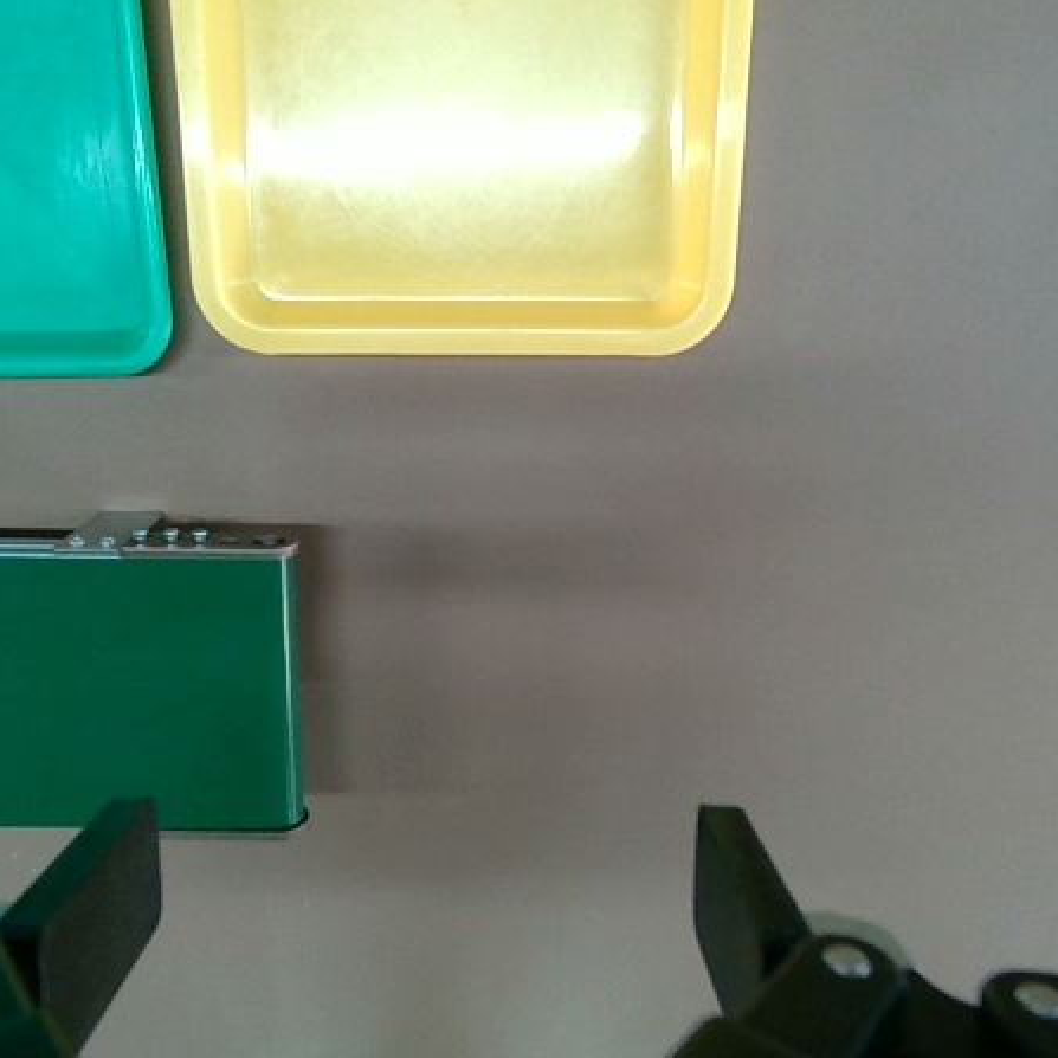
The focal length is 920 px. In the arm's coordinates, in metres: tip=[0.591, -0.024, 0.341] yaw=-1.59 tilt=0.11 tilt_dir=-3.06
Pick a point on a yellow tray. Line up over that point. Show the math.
Yellow tray: at (460, 133)
Where the gripper would land: (461, 460)
Gap right in the image ~ 0.003 m
Gap up in the image ~ 0.167 m
Image right, in the arm's axes = (cos(yaw), sin(yaw)) = (cos(-1.59), sin(-1.59)) = (-0.019, -1.000)
Image up, in the arm's axes = (-sin(yaw), cos(yaw)) = (1.000, -0.019)
Move = gap right * image right + gap up * image up = 0.003 * (-0.019, -1.000) + 0.167 * (1.000, -0.019) = (0.167, -0.006) m
Goal = tip + move = (0.591, -0.024) + (0.167, -0.006) = (0.758, -0.030) m
Length of the move = sqrt(0.167**2 + (-0.006)**2) = 0.167 m
Lined up to begin with (within 0.02 m)? 0.167 >= 0.02, so no
